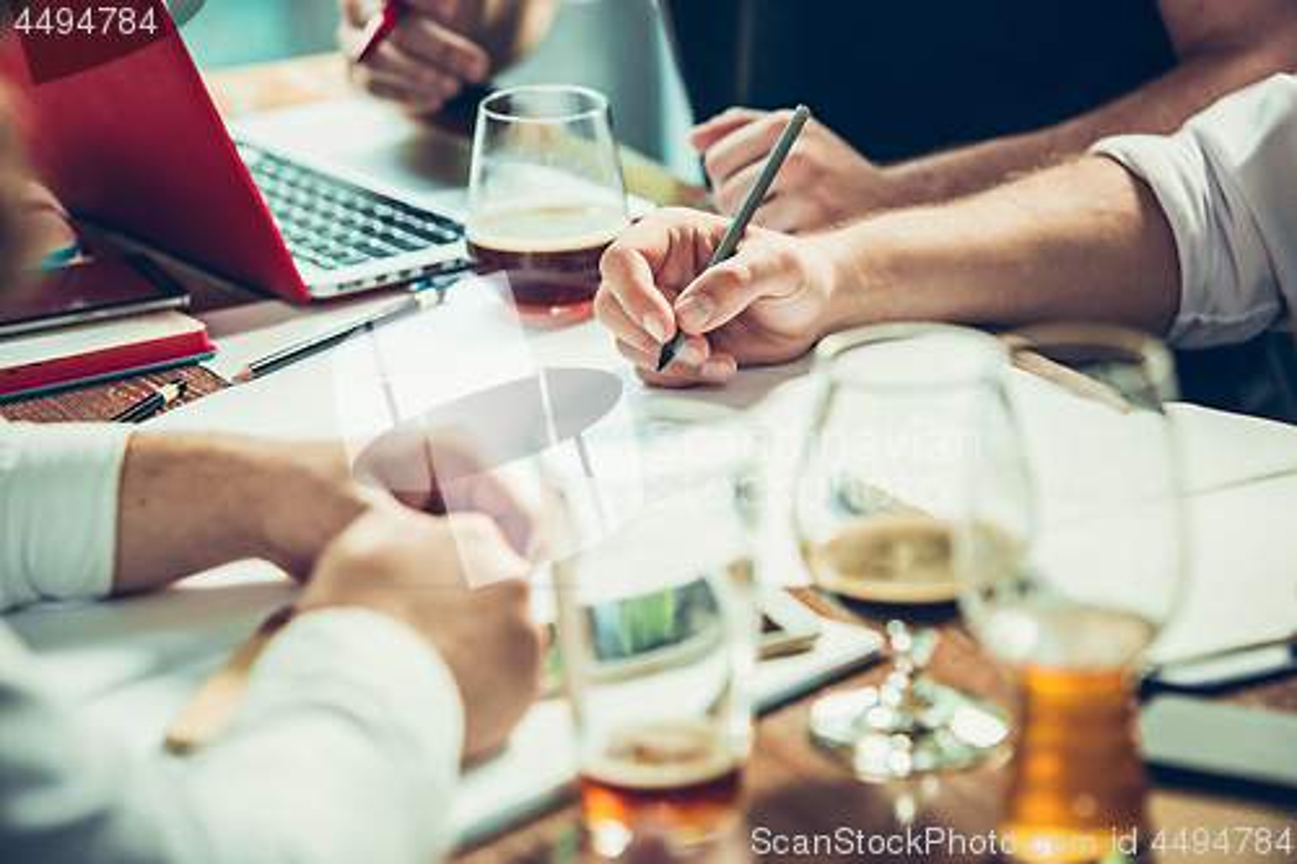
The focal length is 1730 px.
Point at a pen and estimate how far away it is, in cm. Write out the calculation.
Location: (743, 216)
Endpoints: (657, 369), (805, 107)
Size in pixels = √((805 - 657)² + (369 - 107)²) = 301 px
Physical size ≈ 14.6 cm
Distance from the camera = focal length × physical size / size in pixels = 1730 × 14.6 / 301 = 83.9 cm
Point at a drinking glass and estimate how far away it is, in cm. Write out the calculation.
Location: (1077, 579)
Endpoints: (1067, 860), (1088, 325)
Size in pixels = √((1088 - 1067)² + (860 - 325)²) = 535 px
Physical size ≈ 16.0 cm
Distance from the camera = focal length × physical size / size in pixels = 1730 × 16.0 / 535 = 51.7 cm
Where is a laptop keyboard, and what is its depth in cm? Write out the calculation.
Location: (341, 216)
Endpoints: (239, 154), (457, 240)
Size in pixels = √((457 - 239)² + (240 - 154)²) = 234 px
Physical size ≈ 14.1 cm
Distance from the camera = focal length × physical size / size in pixels = 1730 × 14.1 / 234 = 104.2 cm
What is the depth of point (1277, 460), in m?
0.71
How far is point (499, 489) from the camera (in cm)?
65.1
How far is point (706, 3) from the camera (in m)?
1.44
